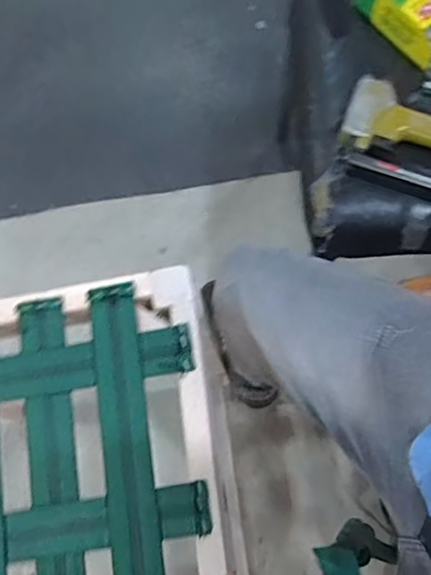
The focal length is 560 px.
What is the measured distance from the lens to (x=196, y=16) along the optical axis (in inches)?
55.15

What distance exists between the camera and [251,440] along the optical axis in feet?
3.50

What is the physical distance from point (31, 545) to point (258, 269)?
0.35 metres

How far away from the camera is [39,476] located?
49.6 cm

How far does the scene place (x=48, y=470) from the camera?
0.50m

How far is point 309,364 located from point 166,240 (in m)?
0.68

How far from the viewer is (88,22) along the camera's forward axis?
152.6 cm

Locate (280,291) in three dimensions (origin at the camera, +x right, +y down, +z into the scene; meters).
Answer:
(0.068, 0.007, 0.582)

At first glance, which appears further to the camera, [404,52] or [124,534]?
[404,52]

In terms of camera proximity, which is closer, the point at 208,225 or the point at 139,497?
the point at 139,497

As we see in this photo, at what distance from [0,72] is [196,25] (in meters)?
0.51

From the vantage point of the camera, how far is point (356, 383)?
55.2cm

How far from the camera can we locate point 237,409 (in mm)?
1074

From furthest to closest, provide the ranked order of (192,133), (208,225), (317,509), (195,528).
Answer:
1. (192,133)
2. (208,225)
3. (317,509)
4. (195,528)

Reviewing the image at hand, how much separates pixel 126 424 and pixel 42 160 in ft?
3.31

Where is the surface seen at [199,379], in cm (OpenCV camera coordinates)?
(-1.5, 8.8, 51.5)

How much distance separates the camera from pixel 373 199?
72.3 cm

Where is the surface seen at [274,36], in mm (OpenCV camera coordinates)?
(142, -581, 1366)

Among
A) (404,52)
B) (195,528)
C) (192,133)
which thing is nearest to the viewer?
(195,528)

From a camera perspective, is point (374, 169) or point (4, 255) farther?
point (4, 255)

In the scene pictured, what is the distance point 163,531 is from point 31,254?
887 mm

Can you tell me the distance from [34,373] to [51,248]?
0.75 meters

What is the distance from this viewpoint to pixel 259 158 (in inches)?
51.43
